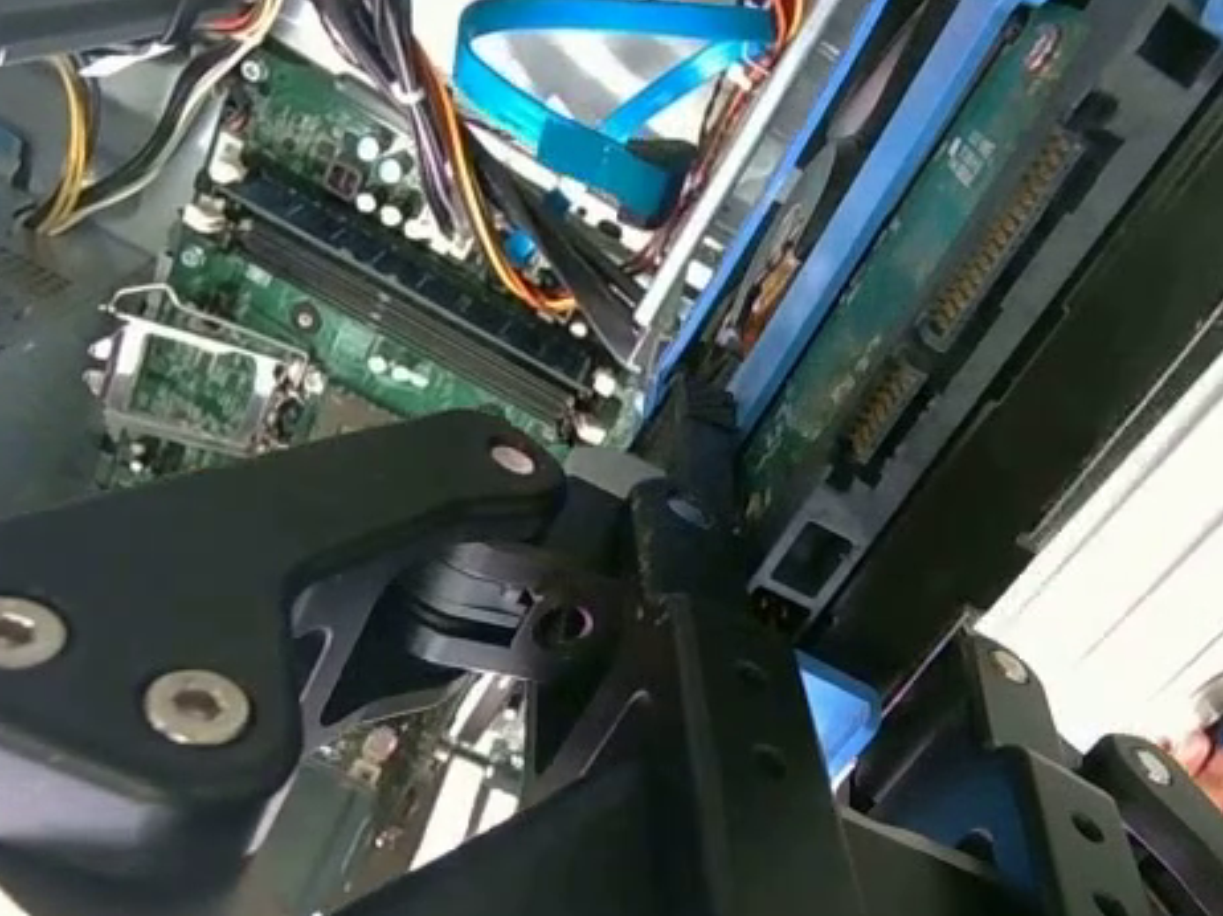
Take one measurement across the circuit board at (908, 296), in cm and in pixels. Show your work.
Actual span ≈ 6.3 cm
Endpoints: (757, 524), (1087, 28)
Span in the image = √((1087 - 757)² + (524 - 28)²) = 596 px
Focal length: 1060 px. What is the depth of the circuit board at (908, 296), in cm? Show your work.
Depth = focal length × actual span / span in the image = 1060 × 6.3 / 596 = 11.2 cm
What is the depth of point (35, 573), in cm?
6.9
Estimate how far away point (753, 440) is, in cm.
14.6
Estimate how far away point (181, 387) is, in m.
0.40
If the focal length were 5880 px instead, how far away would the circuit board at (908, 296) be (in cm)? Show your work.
Depth = focal length × actual span / span in the image = 5880 × 6.3 / 596 = 62.2 cm
